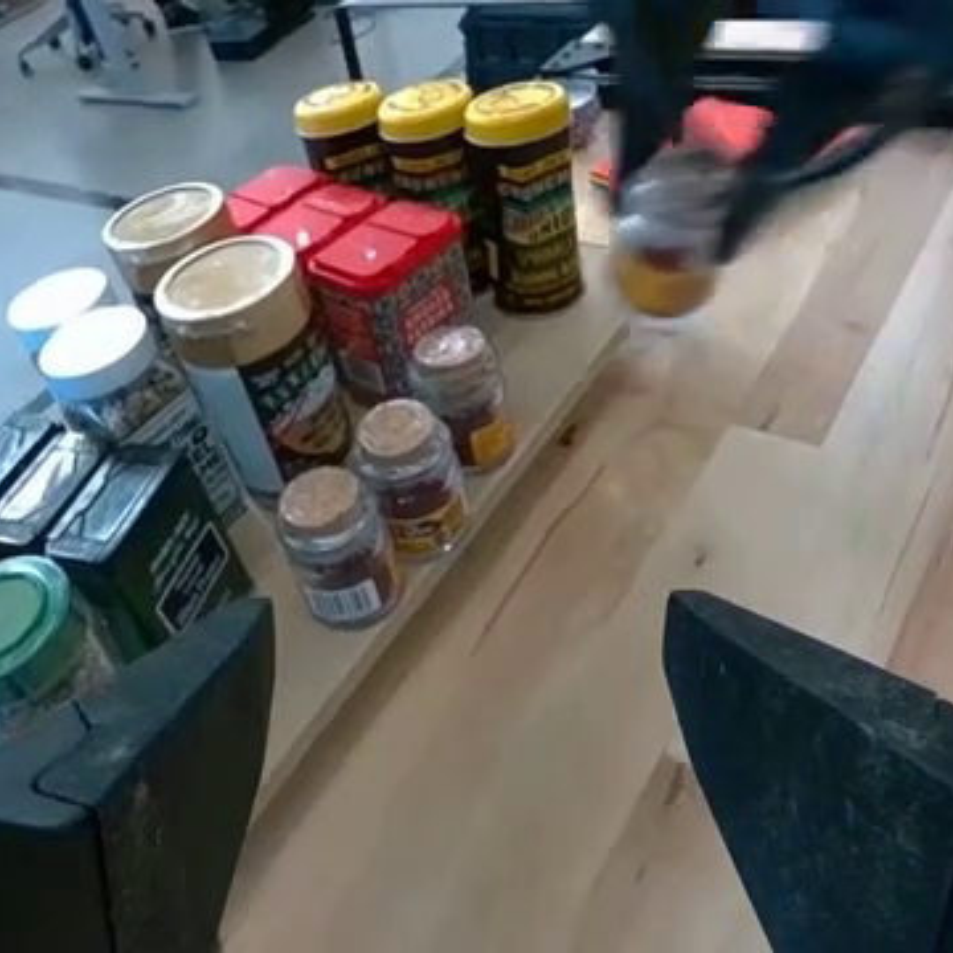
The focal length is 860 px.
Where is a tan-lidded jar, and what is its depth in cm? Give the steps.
Pixel: (231, 292)
Edges: (199, 394), (321, 337)
Size in the image = sqrt((321 - 199)^2 + (394 - 337)^2) = 135 px
Actual size: about 5.4 cm
Depth = focal length * actual size / size in the image = 860 * 5.4 / 135 = 34.4 cm
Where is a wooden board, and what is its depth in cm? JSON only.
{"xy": [554, 348], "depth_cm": 43.6}
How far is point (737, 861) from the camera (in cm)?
8.8
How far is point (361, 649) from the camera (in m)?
0.336
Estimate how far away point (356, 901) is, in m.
0.312
